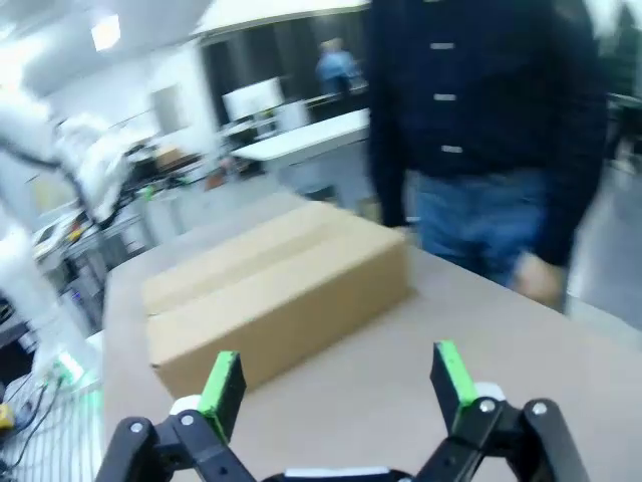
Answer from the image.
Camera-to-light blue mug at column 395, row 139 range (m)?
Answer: no light blue mug in view
The spot at pixel column 514, row 208 nearer to the lens than the box at column 276, row 289? Yes or no?
Answer: no
Which has the larger distance to the camera, the spot at pixel column 434, row 413 or the spot at pixel column 387, row 137?
Answer: the spot at pixel column 387, row 137
